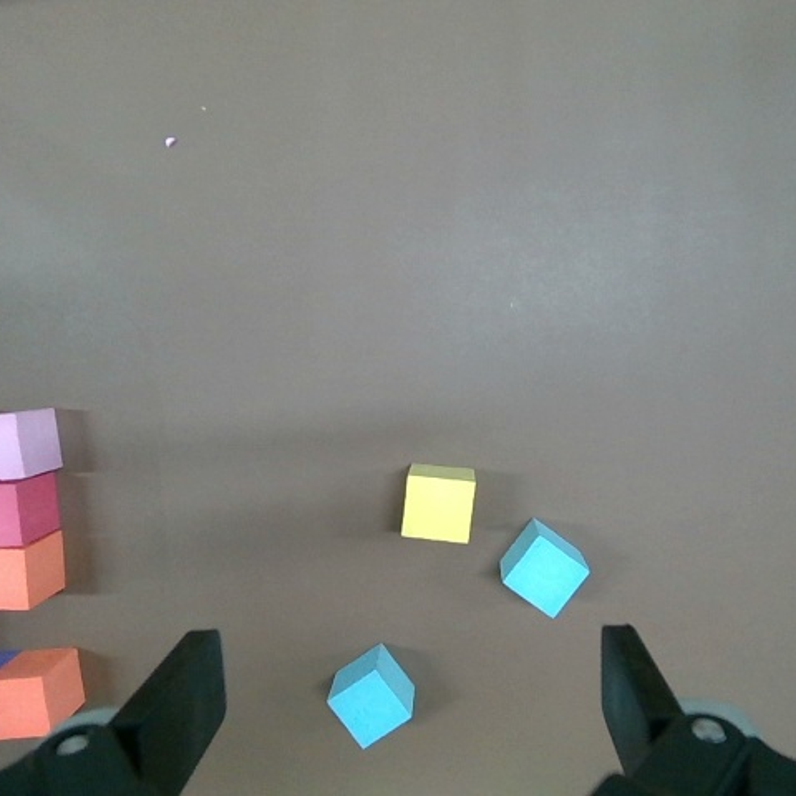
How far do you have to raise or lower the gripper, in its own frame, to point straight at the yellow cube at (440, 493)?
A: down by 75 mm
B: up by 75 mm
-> A
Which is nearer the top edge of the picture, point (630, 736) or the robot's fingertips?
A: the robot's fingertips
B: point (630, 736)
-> A
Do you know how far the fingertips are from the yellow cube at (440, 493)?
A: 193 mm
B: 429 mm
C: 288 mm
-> B
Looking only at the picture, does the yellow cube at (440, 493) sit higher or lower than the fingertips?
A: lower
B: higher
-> B
